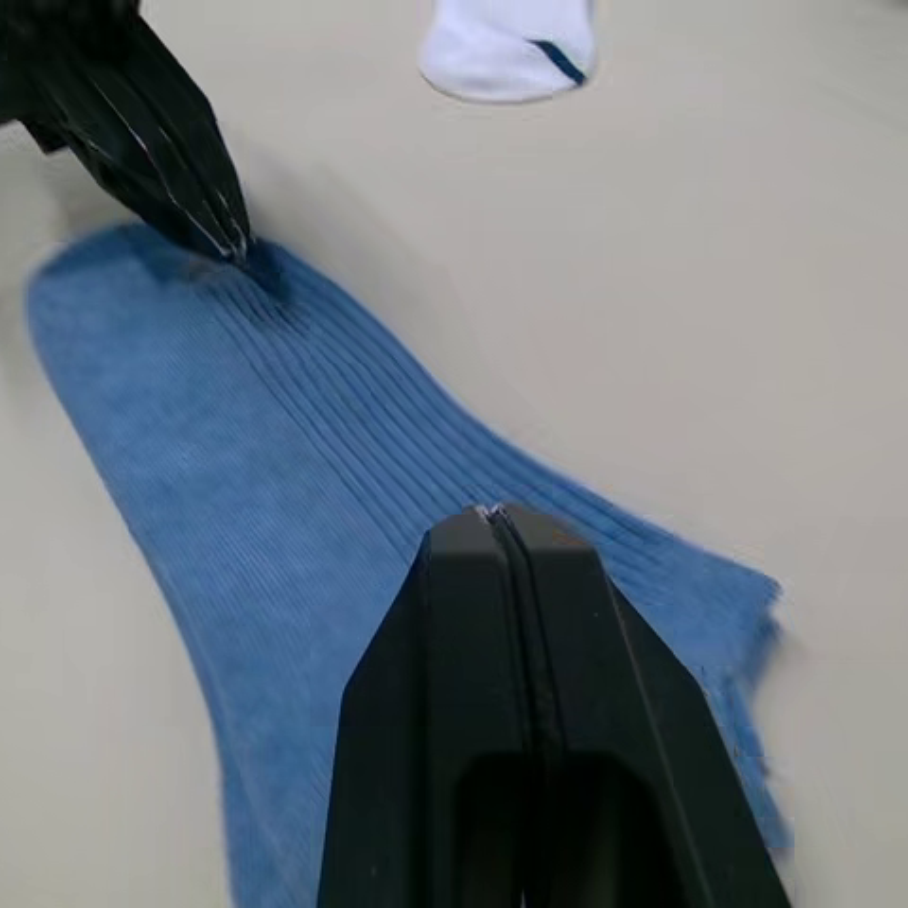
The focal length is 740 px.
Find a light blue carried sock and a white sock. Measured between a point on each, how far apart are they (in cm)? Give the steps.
Light blue carried sock: pixel (277, 453), depth ≈ 16.9 cm
White sock: pixel (488, 48), depth ≈ 32.4 cm
Offset in the image plane ≈ 19.0 cm
Depth offset = 32.4 − 16.9 = 15.5 cm
Total distance = √(offset in the image plane² + depth offset²) = √(19.0² + 15.5²) = 24.5 cm
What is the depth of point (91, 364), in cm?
19.5
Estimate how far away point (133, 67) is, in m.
0.181
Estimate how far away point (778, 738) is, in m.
0.127
